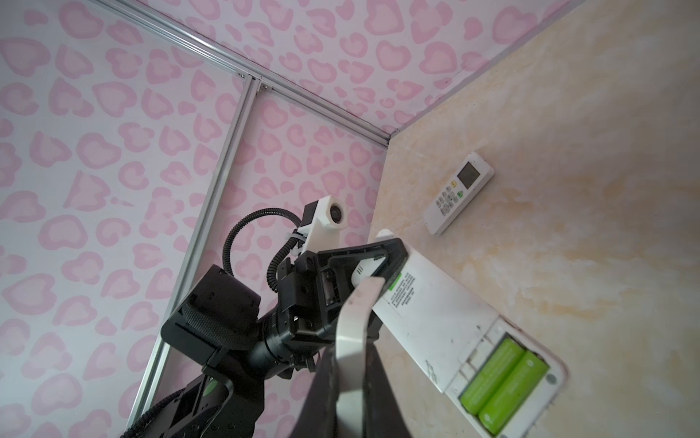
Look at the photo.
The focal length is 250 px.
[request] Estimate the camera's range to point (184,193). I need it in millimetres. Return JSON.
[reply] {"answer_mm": 574}
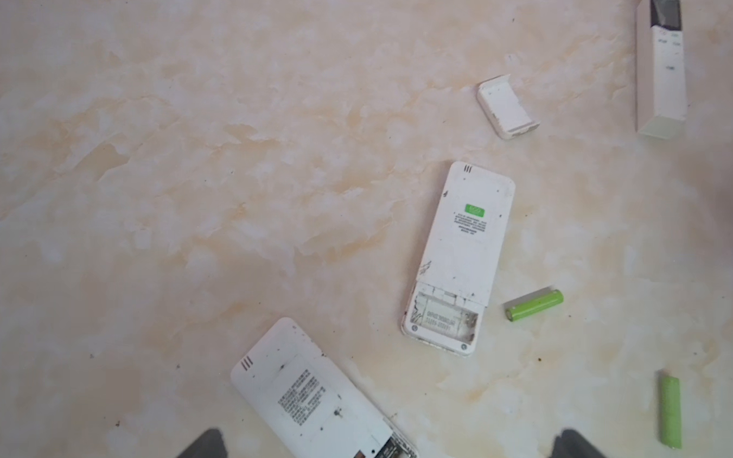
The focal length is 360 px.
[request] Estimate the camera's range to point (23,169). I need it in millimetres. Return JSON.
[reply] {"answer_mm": 316}
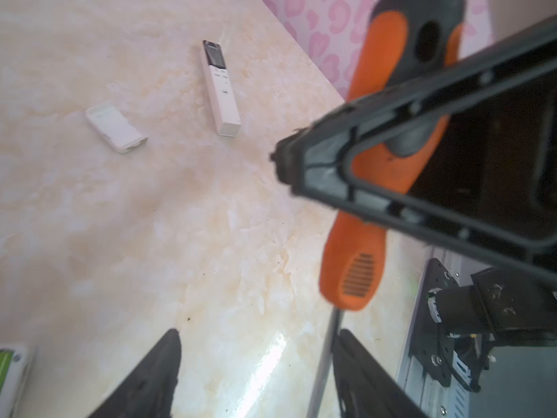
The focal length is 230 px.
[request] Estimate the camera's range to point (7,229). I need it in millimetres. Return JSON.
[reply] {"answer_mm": 165}
